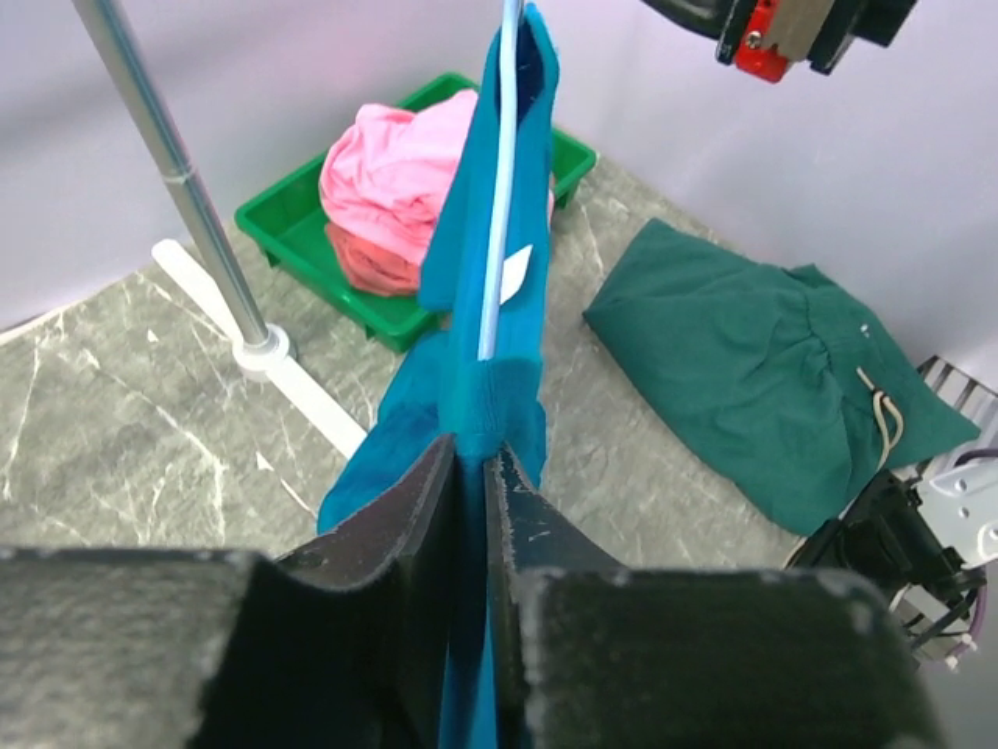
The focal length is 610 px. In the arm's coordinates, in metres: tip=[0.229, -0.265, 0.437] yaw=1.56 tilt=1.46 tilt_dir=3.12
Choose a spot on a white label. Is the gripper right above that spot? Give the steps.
White label: at (515, 273)
Where the gripper would land: (472, 450)
Offset right in the picture: about 0.009 m
Offset up in the picture: about 0.045 m
Picture right, in the arm's axes = (cos(yaw), sin(yaw)) = (cos(1.56), sin(1.56)) = (0.011, 1.000)
Picture up, in the arm's axes = (-sin(yaw), cos(yaw)) = (-1.000, 0.011)
Move = offset right * picture right + offset up * picture up = 0.009 * (0.011, 1.000) + 0.045 * (-1.000, 0.011) = (-0.045, 0.009) m
Target = tip + move = (0.229, -0.265) + (-0.045, 0.009) = (0.184, -0.256) m
Length of the move = sqrt((-0.045)^2 + 0.009^2) = 0.046 m
Lined up (within 0.02 m)? 0.046 >= 0.02, so no
